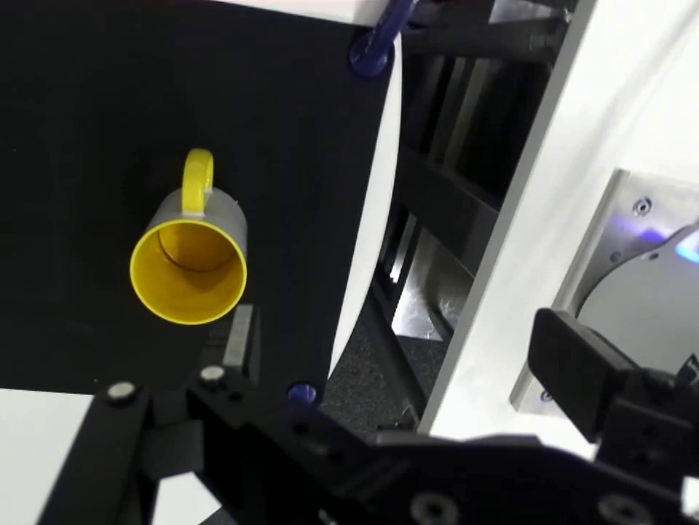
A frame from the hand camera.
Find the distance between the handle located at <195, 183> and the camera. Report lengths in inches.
Roughly 13.2in.
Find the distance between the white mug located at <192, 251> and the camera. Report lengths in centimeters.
Roughly 43.2cm.
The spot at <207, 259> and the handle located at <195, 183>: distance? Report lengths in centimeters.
Roughly 11.6cm.
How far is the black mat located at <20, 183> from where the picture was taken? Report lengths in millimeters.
Roughly 387mm.
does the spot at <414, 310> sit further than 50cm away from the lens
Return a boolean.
True
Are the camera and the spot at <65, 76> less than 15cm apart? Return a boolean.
False
